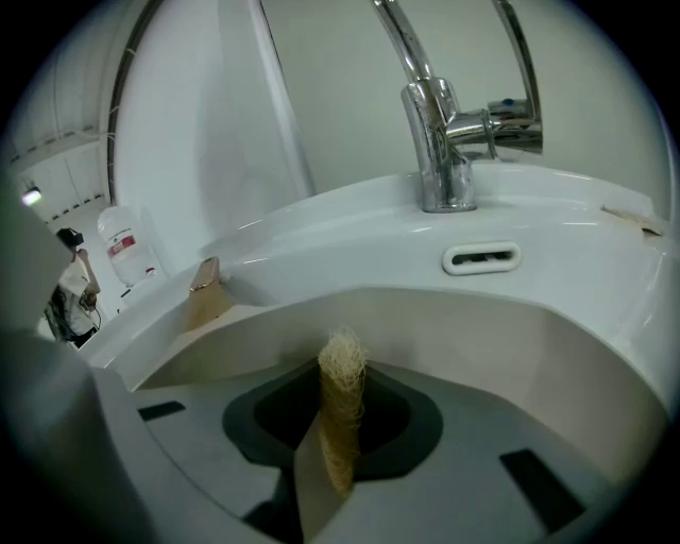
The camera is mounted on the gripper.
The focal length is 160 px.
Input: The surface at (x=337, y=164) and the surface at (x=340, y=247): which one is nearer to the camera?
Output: the surface at (x=340, y=247)
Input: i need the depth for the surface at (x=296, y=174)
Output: around 32.6 cm
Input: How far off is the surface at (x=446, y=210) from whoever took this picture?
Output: around 10.7 cm
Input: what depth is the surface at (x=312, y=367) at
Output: around 8.9 cm
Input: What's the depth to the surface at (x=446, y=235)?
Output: around 8.7 cm
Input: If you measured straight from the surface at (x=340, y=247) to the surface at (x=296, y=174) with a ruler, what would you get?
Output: around 31.1 cm
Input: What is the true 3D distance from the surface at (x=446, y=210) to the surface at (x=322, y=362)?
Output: around 14.3 cm
